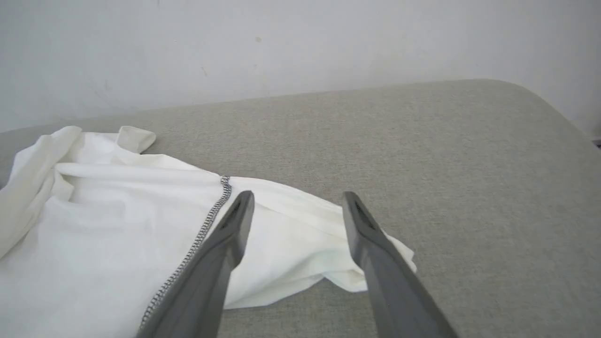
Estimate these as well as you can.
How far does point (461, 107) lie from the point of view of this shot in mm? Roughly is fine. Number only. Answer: 316
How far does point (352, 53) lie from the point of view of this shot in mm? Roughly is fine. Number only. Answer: 458
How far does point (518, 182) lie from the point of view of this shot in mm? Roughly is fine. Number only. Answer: 225
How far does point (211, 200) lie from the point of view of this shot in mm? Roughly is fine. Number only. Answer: 220
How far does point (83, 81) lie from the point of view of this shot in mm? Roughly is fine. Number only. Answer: 490
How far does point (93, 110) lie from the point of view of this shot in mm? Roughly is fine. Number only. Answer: 549
